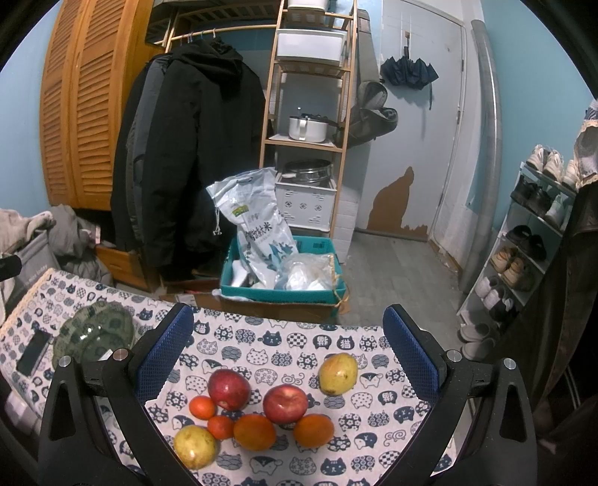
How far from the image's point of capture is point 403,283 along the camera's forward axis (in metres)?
1.246

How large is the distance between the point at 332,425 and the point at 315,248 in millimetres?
630

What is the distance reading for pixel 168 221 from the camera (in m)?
0.651

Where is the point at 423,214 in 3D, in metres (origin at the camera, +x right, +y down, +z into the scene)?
(1.082, -0.219, 1.630)

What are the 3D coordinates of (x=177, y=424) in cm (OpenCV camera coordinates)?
(-18.5, 30.3, 25.8)

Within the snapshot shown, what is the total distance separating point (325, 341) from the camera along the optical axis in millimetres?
442

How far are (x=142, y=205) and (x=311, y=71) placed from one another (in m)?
0.827

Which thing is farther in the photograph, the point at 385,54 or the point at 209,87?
the point at 385,54

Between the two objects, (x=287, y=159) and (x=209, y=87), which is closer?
(x=209, y=87)

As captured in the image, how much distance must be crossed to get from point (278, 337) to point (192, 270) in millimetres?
684

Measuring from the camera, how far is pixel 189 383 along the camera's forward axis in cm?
33.3

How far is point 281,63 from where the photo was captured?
66.7 centimetres

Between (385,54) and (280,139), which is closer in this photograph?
(280,139)

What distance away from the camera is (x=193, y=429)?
0.757ft

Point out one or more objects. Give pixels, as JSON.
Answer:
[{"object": "dark phone", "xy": [33, 353]}]

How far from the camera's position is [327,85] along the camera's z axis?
873 millimetres

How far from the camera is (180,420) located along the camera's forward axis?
0.267 meters

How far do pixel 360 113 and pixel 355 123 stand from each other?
4.7cm
